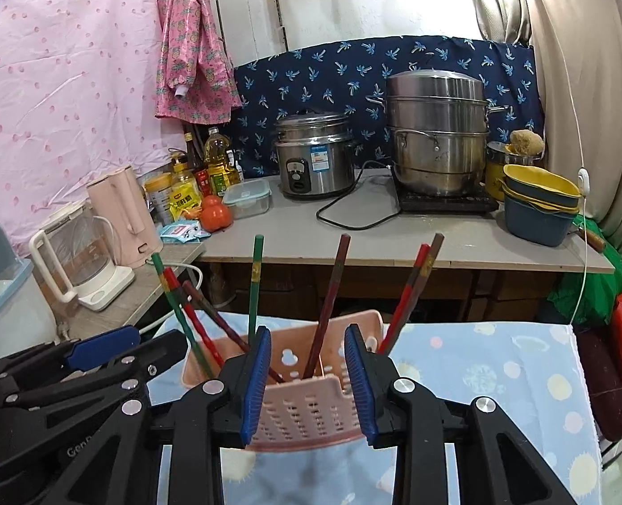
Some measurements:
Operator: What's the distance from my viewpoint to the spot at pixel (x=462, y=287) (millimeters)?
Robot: Approximately 658 millimeters.
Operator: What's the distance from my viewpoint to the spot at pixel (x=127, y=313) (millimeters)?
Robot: Approximately 440 millimeters.
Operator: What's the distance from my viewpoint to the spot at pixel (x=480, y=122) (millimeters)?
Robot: Approximately 538 millimeters.
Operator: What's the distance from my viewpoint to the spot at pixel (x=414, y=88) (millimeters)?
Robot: Approximately 539 millimeters.
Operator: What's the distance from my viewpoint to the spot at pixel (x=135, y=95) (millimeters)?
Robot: Approximately 764 millimeters.
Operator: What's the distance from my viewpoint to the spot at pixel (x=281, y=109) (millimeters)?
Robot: Approximately 990 millimeters.
